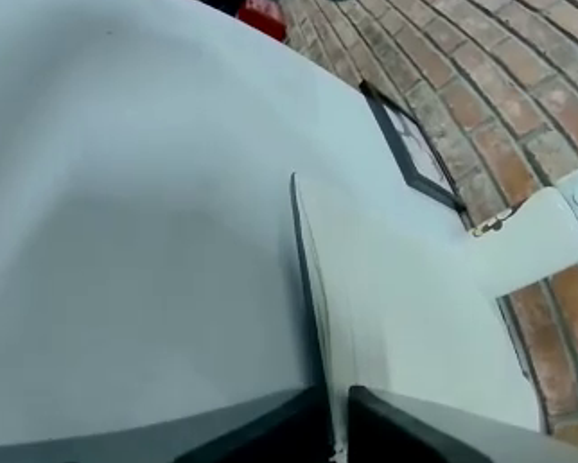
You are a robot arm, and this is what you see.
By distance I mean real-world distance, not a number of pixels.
### How far is the spot at (535,110) located from the spot at (108,198)?
The distance of the spot at (535,110) from the spot at (108,198) is about 48.3 cm.

### Q: distance between the spot at (298,96) and the spot at (176,162)?
The distance of the spot at (298,96) from the spot at (176,162) is about 16.0 cm.

### please estimate depth for the spot at (148,153)
The camera is separated from the spot at (148,153) by 13.2 cm.

### Q: distance between the spot at (548,286) and the spot at (571,106)?
The spot at (548,286) and the spot at (571,106) sit about 25.2 cm from each other.

### How much distance separates the camera from the spot at (571,106)?
The depth of the spot at (571,106) is 23.6 cm.

